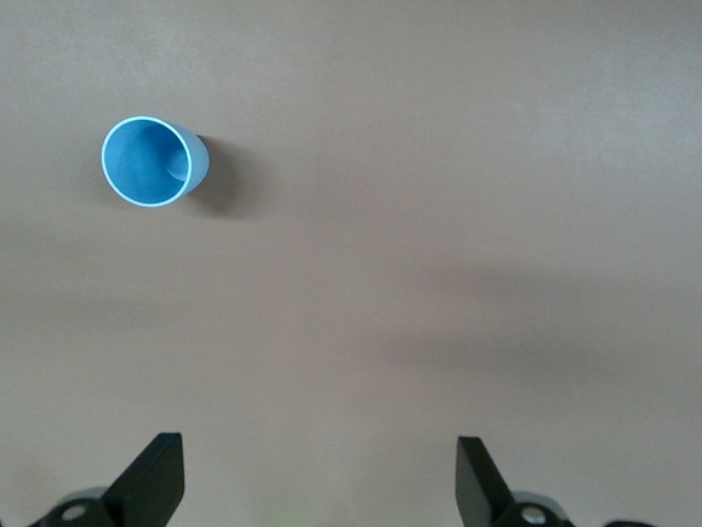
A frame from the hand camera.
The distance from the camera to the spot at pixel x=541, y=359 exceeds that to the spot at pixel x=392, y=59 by 82 mm.
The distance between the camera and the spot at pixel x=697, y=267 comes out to 550 mm.
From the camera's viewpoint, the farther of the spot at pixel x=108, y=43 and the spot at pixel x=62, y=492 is the spot at pixel x=62, y=492.
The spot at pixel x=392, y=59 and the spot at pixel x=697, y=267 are 432 mm apart.
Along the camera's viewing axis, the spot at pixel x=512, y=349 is 571 mm out.
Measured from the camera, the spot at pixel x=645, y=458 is 611 mm away.
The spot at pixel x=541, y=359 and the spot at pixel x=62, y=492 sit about 647 mm from each other.
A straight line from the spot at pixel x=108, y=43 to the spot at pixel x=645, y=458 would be 816 mm long.
